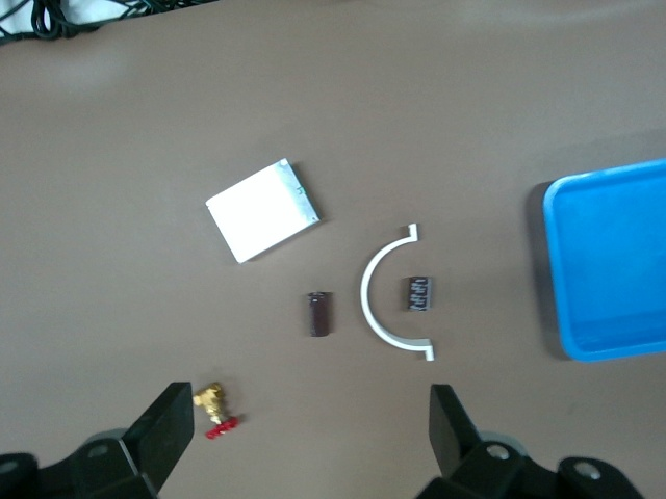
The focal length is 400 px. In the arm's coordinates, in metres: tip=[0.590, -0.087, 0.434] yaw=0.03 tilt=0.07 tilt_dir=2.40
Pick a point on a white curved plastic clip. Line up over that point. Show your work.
White curved plastic clip: at (417, 345)
Going straight down, the gripper lands at: (344, 283)
Gap right in the picture ≈ 0.106 m
Gap up in the picture ≈ -0.091 m
Picture right, in the arm's axes = (cos(yaw), sin(yaw)) = (cos(0.03), sin(0.03)) = (1.000, 0.030)
Picture up, in the arm's axes = (-sin(yaw), cos(yaw)) = (-0.030, 1.000)
Move = gap right × picture right + gap up × picture up = 0.106 × (1.000, 0.030) + (-0.091) × (-0.030, 1.000) = (0.109, -0.088) m
Goal = tip + move = (0.590, -0.087) + (0.109, -0.088) = (0.699, -0.175) m
Length of the move = √(0.109² + (-0.088)²) = 0.140 m
Lined up to begin with (within 0.02 m)? 0.140 ≥ 0.02, so no
